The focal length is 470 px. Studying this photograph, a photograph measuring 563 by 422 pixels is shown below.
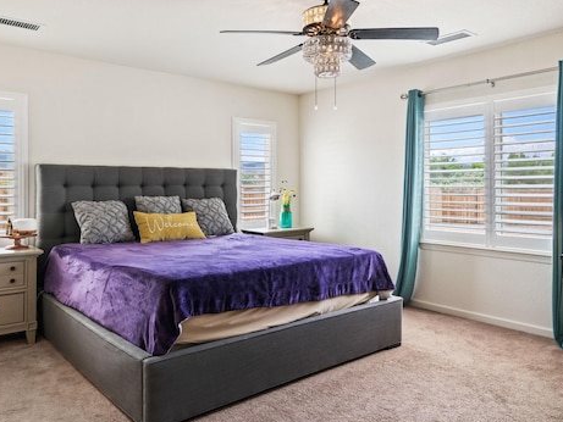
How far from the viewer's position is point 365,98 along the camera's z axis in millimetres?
5410

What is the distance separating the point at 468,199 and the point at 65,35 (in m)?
3.87

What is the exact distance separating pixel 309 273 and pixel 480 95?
2539 millimetres

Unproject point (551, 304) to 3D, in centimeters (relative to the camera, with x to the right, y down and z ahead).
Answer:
(227, 79, 392)

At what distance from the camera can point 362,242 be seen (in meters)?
5.55

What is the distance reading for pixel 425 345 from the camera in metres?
3.78

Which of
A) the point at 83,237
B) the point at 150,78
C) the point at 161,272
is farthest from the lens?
the point at 150,78

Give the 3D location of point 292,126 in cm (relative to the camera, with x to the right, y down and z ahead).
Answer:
(15, -114, 631)

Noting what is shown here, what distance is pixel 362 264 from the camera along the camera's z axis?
3.55 m

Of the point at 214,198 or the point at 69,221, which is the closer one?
the point at 69,221

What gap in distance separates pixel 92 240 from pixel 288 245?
171 centimetres

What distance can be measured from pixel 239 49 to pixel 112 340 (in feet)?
9.05

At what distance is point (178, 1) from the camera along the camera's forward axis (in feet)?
10.5

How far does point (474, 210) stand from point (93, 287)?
3378mm

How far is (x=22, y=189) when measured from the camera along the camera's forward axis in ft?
14.1

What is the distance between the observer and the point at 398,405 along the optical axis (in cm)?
275

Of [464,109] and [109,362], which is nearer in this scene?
[109,362]

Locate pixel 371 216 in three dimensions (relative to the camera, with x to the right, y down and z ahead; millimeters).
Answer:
(1045, 62, 5426)

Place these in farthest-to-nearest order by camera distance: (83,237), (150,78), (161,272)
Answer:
(150,78) → (83,237) → (161,272)

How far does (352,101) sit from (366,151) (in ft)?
2.13

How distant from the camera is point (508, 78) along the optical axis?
13.6 ft

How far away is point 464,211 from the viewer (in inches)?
179

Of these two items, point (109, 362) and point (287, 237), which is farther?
point (287, 237)
